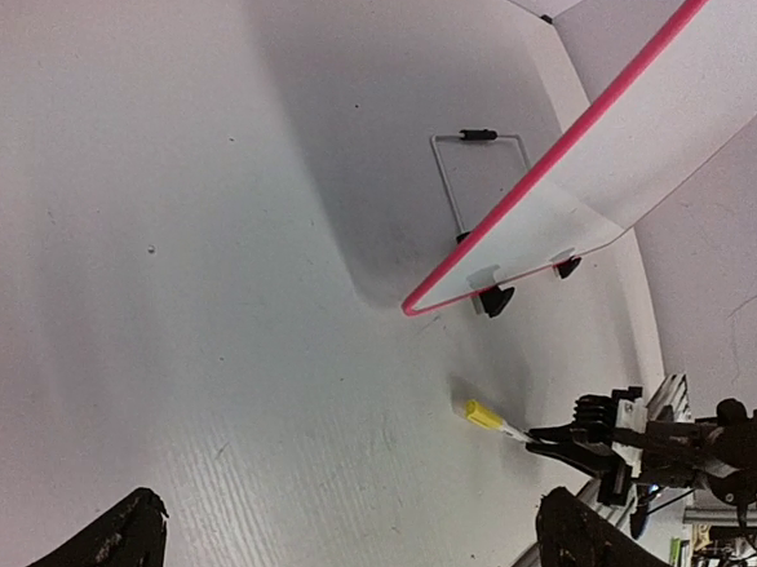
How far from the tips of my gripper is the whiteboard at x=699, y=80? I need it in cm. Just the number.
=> 26.2
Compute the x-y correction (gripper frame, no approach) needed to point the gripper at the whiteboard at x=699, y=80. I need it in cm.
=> 18.7 right; 11.9 up
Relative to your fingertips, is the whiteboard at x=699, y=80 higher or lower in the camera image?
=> higher
